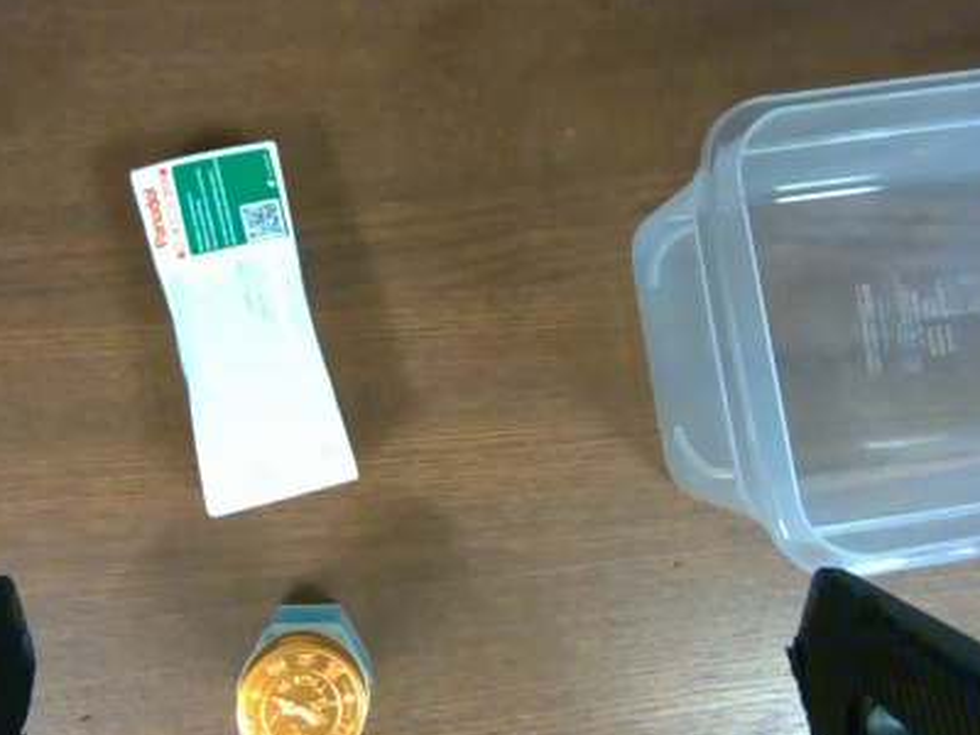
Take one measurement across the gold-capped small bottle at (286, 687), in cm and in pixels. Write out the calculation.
Physical size ≈ 4.0 cm
Edges: (236, 687), (373, 687)
Size in the image = 373 - 236 = 137 px
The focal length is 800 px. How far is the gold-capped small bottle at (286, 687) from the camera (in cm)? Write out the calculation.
Distance from the camera = focal length × physical size / size in the image = 800 × 4.0 / 137 = 23.4 cm
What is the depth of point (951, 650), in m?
0.071
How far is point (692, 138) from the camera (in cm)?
32.3
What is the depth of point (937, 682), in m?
0.071
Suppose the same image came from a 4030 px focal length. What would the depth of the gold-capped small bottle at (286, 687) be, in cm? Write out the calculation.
Distance from the camera = focal length × physical size / size in the image = 4030 × 4.0 / 137 = 117.7 cm
